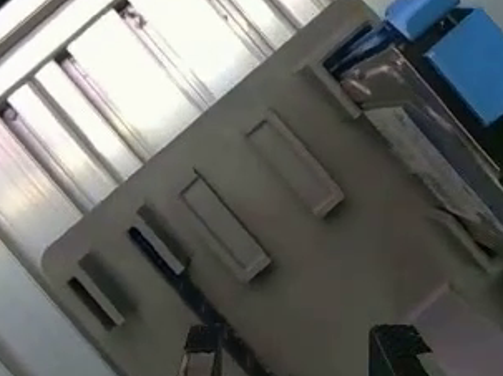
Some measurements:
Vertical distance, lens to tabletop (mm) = 336
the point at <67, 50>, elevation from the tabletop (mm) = 0
